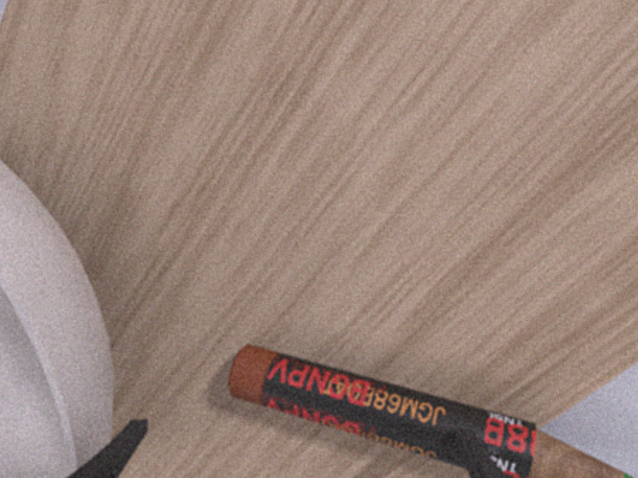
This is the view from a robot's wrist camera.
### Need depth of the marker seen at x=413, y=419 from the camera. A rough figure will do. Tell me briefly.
Its depth is about 161 mm.

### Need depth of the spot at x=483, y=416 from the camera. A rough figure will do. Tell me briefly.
Its depth is about 160 mm.

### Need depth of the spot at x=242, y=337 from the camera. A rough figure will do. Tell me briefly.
Its depth is about 193 mm.

